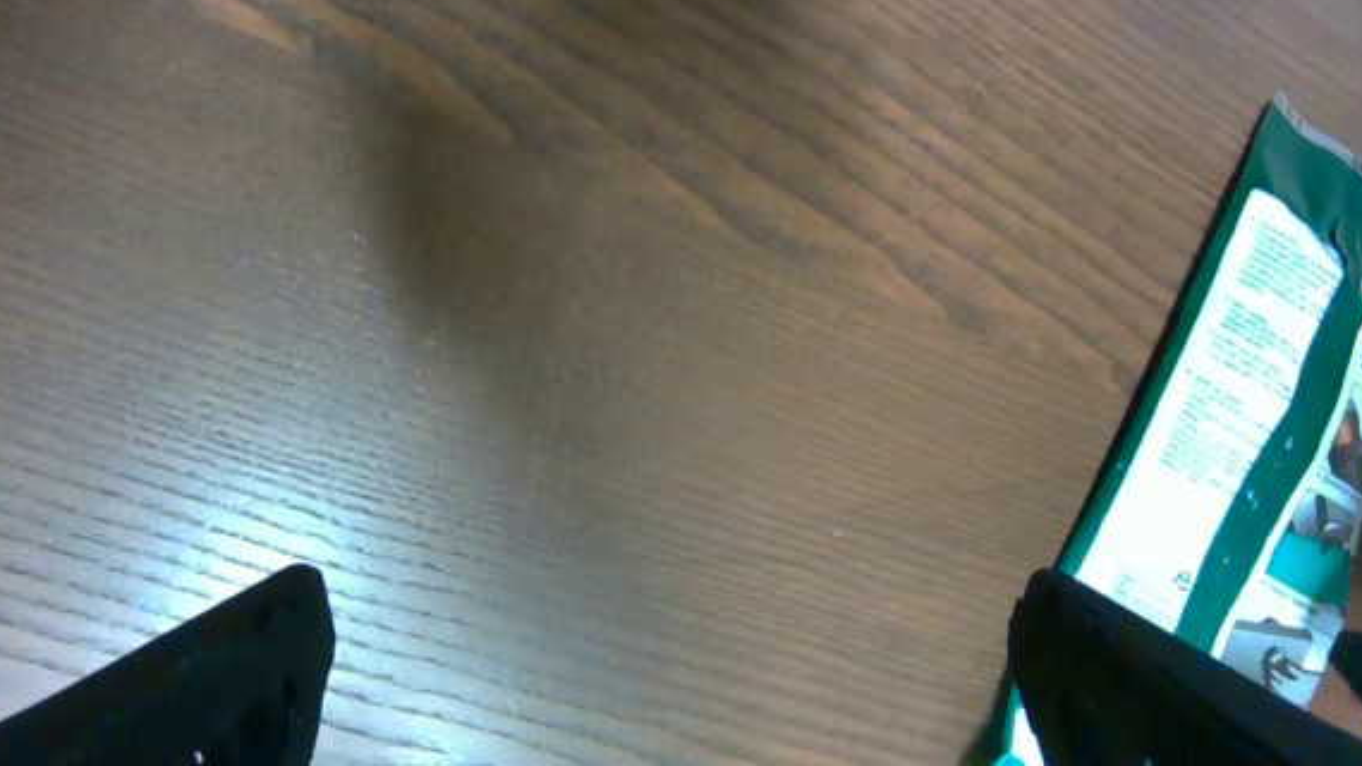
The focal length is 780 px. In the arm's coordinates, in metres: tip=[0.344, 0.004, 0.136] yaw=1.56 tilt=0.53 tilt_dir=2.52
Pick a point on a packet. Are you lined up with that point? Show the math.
Packet: pixel (1217, 530)
Where the gripper would land: (510, 430)
Error right in the picture ≈ 0.283 m
Error up in the picture ≈ -0.051 m
Picture right, in the arm's axes = (cos(yaw), sin(yaw)) = (cos(1.56), sin(1.56)) = (0.011, 1.000)
Picture up, in the arm's axes = (-sin(yaw), cos(yaw)) = (-1.000, 0.011)
Move = error right × picture right + error up × picture up = 0.283 × (0.011, 1.000) + (-0.051) × (-1.000, 0.011) = (0.054, 0.282) m
New position = tip + move = (0.344, 0.004) + (0.054, 0.282) = (0.398, 0.286) m
Length of the move = √(0.054² + 0.282²) = 0.287 m
Lined up (within 0.02 m)? 0.287 ≥ 0.02, so no
